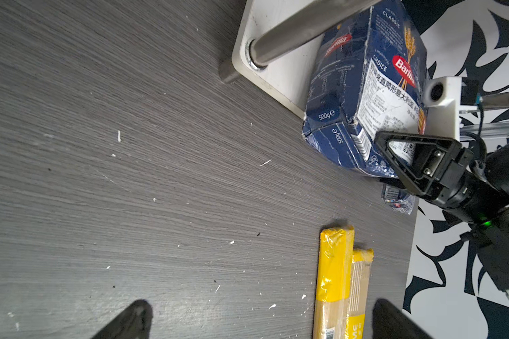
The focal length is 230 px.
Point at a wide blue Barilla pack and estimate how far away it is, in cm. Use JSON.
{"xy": [369, 76], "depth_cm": 23.4}
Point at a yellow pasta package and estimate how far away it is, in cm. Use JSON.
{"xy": [335, 252], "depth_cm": 42.6}
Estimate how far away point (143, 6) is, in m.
0.229
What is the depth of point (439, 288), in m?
0.720
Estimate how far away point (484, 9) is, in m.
0.434
